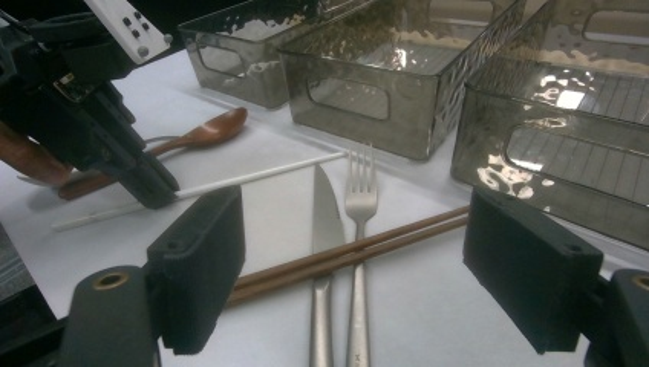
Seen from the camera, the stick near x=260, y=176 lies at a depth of 287 mm.
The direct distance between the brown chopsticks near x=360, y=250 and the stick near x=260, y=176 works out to 122 mm.
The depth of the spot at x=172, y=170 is 307 mm.
